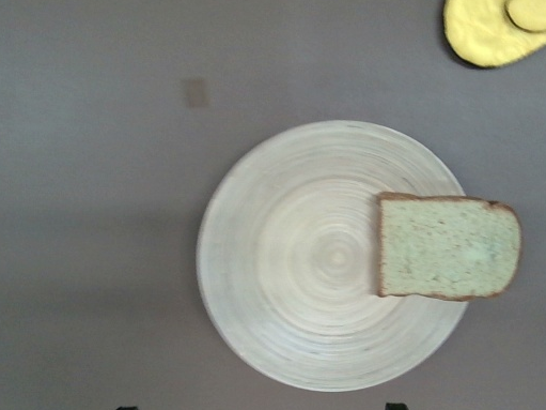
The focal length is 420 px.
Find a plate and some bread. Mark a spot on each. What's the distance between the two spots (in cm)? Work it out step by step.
Plate: at (289, 240), depth: about 46.7 cm
Bread: at (448, 246), depth: about 42.8 cm
Offset across the image: about 16.5 cm
Depth offset = 46.7 - 42.8 = 3.9 cm
Straight-line distance = sqrt(offset across the image^2 + depth offset^2) = sqrt(16.5^2 + 3.9^2) = 17.0 cm
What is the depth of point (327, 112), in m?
0.451
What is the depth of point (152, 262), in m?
0.488
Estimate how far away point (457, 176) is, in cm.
46.7
